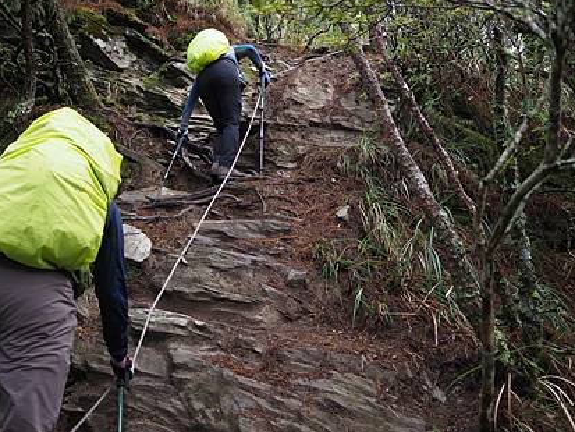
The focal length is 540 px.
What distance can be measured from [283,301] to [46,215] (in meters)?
2.58

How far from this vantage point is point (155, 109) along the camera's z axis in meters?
7.90

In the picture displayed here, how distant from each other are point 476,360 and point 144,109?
5718 millimetres

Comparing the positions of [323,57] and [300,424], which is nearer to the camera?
[300,424]

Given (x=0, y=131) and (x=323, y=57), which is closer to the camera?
(x=0, y=131)

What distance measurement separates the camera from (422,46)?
21.6 ft

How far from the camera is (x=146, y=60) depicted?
8.57 metres

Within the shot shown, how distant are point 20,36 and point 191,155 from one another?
2564 mm

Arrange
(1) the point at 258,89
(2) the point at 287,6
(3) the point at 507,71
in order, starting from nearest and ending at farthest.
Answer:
(2) the point at 287,6, (3) the point at 507,71, (1) the point at 258,89

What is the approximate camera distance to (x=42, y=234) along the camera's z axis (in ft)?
7.67

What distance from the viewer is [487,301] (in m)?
2.66

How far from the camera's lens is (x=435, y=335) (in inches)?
167

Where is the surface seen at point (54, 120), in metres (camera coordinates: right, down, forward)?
(-1.20, -0.49, 2.70)

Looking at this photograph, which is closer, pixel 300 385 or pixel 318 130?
pixel 300 385

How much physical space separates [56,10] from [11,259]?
16.1 ft

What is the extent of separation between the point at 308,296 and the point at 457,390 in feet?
4.50

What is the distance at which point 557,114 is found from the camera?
2.27 m

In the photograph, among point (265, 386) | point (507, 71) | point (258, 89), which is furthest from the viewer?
point (258, 89)

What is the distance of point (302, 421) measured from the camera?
3.52m

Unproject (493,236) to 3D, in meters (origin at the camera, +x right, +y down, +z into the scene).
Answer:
(0.92, 0.09, 2.50)

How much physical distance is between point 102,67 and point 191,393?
5.91 meters

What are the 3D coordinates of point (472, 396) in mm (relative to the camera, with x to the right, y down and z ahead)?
(1267, 1237, 3880)

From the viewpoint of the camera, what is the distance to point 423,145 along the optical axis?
6.71 metres
